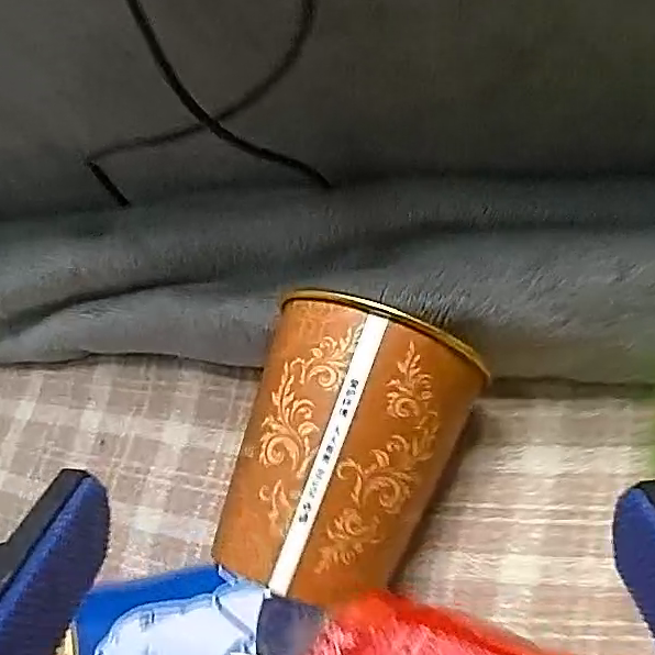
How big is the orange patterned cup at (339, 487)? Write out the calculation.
Actual size ≈ 8.5 cm
Opposite edges: (304, 602), (395, 310)
Apparent size = √((395 - 304)² + (602 - 310)²) = 306 px
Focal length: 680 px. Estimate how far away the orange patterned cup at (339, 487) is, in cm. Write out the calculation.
Distance from the camera = focal length · actual size / apparent size = 680 · 8.5 / 306 = 18.9 cm
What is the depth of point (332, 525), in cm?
17.7
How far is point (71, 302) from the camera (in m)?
0.29
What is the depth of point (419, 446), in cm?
18.5
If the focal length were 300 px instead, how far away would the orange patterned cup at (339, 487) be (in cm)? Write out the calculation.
Distance from the camera = focal length · actual size / apparent size = 300 · 8.5 / 306 = 8.3 cm
